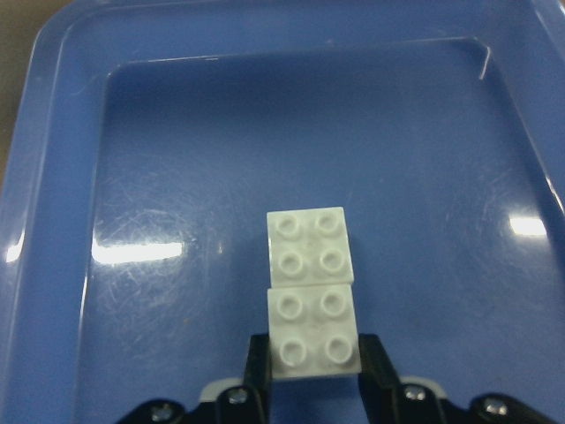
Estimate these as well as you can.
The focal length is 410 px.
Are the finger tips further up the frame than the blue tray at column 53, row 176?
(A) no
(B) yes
A
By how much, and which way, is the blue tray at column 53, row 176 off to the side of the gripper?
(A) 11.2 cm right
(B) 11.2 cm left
B
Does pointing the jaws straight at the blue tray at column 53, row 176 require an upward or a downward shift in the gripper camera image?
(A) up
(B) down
A
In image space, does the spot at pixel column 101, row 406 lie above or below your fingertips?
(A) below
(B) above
A
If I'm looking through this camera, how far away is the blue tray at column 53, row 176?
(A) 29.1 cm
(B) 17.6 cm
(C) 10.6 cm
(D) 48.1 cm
B
